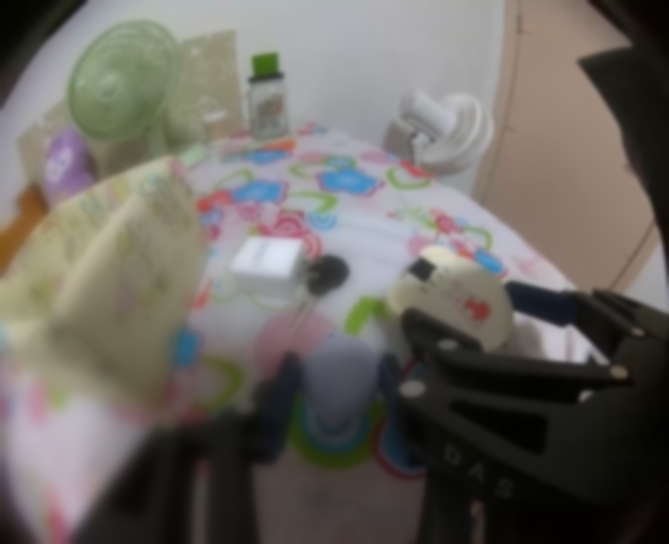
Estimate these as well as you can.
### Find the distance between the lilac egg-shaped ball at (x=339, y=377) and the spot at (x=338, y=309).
69 mm

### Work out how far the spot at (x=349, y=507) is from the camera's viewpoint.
95 mm

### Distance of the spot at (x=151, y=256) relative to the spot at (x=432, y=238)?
225 mm

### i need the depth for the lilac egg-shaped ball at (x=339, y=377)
110 mm

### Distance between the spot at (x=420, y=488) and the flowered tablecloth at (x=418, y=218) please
234 mm

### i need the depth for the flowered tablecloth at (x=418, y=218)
246 mm

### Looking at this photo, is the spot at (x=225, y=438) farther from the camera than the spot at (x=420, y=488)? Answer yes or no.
no

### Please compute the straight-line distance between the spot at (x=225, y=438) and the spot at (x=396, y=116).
897 mm

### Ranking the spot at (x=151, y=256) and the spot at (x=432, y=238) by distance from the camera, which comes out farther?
the spot at (x=432, y=238)

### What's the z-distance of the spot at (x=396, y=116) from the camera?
676 mm

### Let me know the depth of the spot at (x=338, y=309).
174 mm

